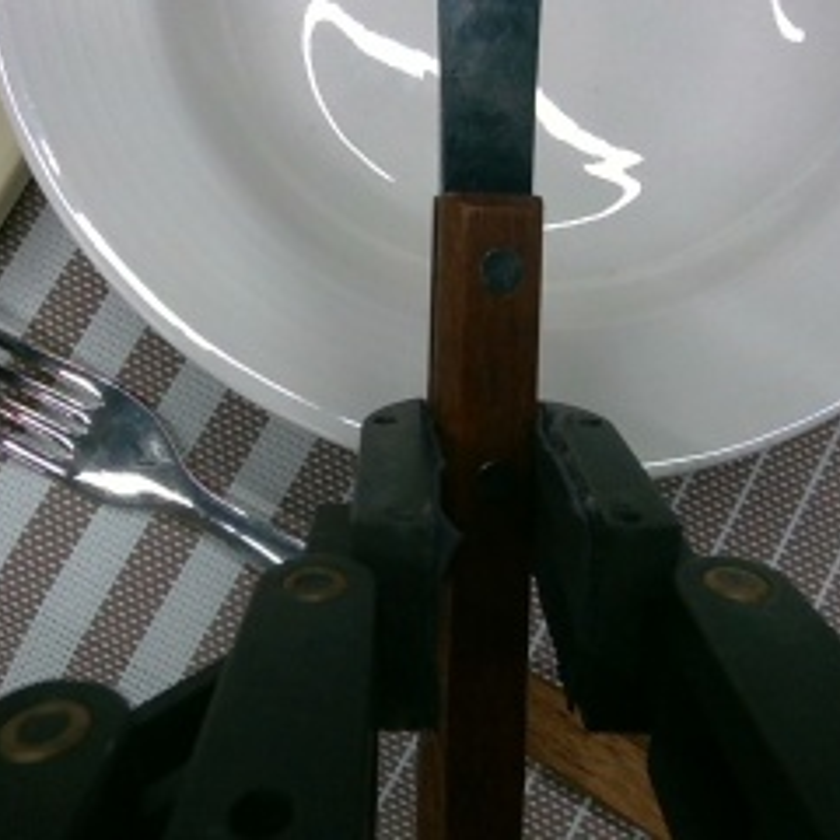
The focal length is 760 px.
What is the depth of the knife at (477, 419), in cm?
8.9
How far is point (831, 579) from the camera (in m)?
0.168
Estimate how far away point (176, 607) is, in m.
0.164
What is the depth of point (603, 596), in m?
0.071
